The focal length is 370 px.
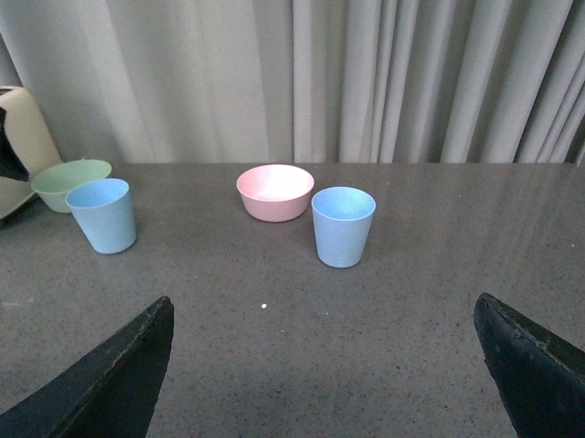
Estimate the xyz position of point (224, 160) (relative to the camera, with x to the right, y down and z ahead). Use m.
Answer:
(-0.141, -0.131, 0.751)

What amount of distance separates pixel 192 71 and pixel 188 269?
1.268ft

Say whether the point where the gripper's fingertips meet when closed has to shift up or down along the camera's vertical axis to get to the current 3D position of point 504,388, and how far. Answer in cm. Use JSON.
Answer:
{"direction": "down", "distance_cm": 1.8}

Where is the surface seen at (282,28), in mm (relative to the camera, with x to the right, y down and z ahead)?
(-16, -324, 601)

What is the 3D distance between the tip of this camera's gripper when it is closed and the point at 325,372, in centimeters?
27.0

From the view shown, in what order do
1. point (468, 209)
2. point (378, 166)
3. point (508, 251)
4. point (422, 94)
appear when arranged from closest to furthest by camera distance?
1. point (508, 251)
2. point (468, 209)
3. point (422, 94)
4. point (378, 166)

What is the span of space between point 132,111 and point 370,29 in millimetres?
455

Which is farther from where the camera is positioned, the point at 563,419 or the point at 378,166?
the point at 378,166

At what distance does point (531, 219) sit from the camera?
1.852 ft

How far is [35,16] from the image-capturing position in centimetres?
60.8

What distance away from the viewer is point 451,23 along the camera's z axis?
1.968 ft

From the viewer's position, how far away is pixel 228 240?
0.521 meters

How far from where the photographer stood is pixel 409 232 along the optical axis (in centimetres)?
53.7

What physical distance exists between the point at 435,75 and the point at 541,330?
2.182 feet

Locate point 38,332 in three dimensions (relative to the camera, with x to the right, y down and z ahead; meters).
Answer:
(-0.270, 0.116, 0.383)

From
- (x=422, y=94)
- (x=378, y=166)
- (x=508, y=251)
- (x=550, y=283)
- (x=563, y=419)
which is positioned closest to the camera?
(x=563, y=419)

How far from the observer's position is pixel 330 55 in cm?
62.7

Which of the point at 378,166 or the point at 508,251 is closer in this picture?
the point at 508,251

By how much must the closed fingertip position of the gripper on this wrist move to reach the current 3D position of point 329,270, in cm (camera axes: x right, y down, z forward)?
(3.9, 3.8, 36.5)

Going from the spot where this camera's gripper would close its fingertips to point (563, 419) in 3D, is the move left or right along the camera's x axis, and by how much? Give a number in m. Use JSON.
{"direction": "right", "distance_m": 0.046}

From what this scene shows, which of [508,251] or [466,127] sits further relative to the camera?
[466,127]

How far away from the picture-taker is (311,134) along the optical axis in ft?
2.292

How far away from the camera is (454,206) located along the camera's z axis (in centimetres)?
59.8

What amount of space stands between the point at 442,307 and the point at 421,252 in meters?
0.102

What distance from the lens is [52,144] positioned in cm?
68.7

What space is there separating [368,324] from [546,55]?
1.800 ft

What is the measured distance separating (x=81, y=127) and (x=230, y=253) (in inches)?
18.56
